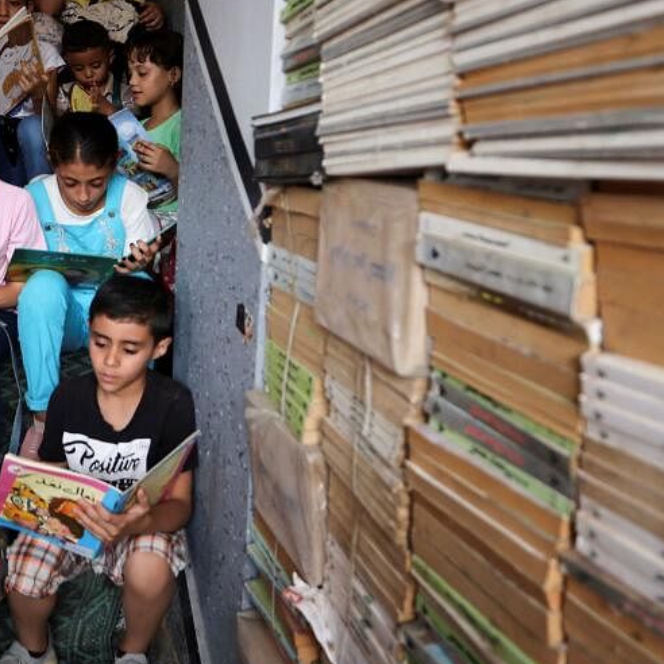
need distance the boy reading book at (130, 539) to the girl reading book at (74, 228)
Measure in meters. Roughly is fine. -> Roughly 0.7 m.
